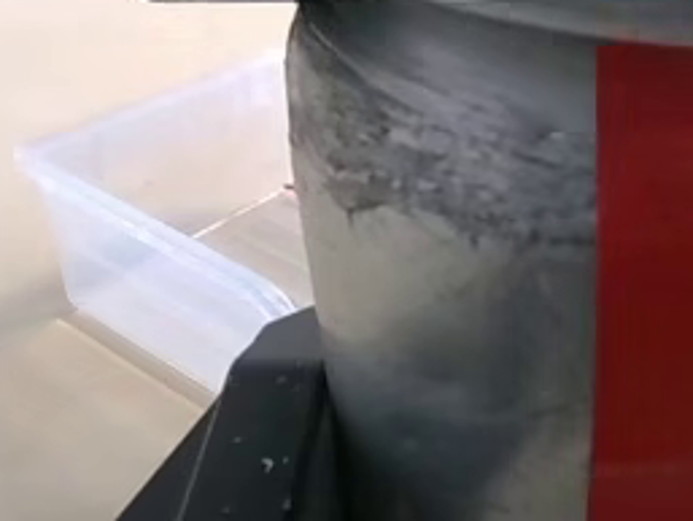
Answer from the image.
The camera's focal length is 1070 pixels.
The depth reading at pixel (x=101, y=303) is 27 cm.
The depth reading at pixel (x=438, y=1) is 5 cm.
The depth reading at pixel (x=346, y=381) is 7 cm.
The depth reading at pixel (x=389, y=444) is 7 cm.
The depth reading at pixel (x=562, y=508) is 6 cm.
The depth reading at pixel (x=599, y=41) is 5 cm.
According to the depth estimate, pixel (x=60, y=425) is 25 cm from the camera.
